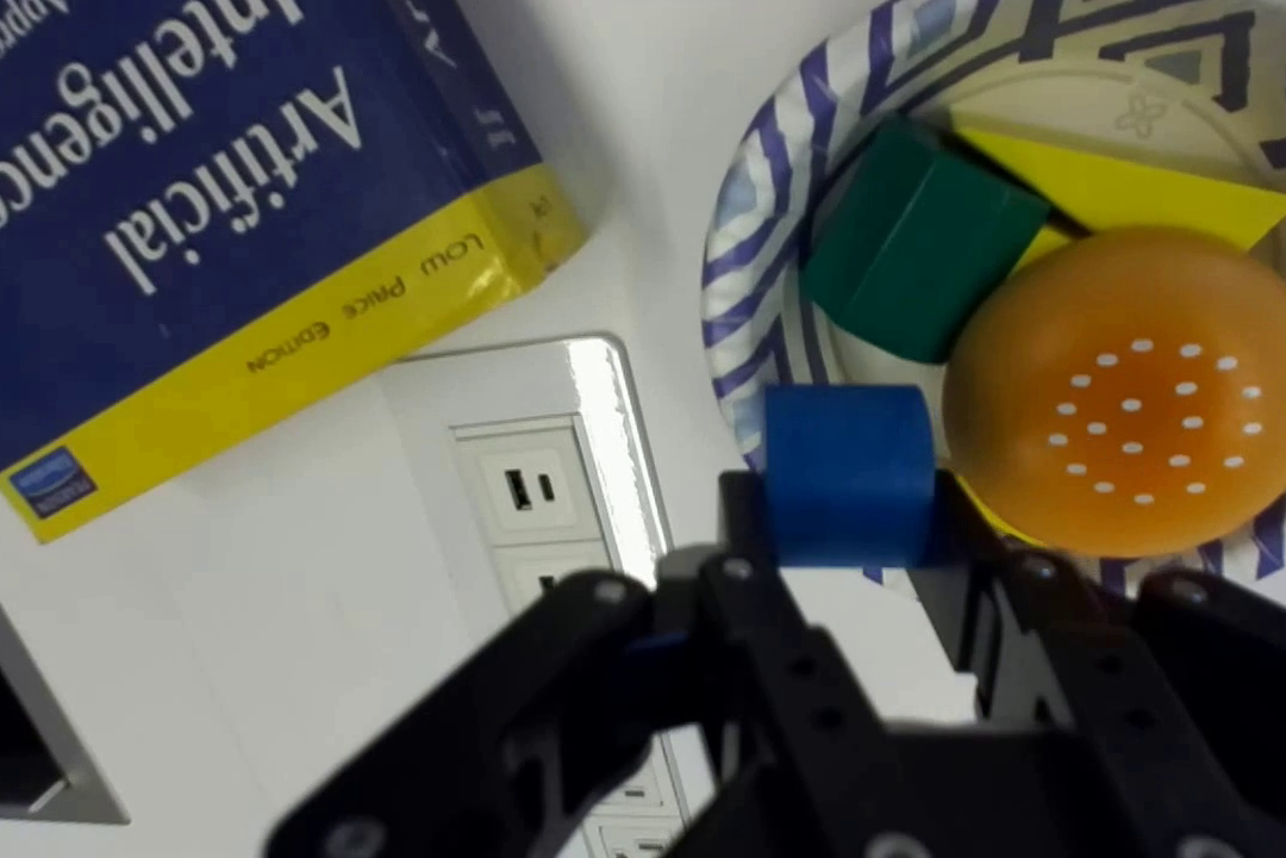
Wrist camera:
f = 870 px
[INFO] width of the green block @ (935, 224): 36 millimetres
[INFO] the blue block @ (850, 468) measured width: 30 millimetres
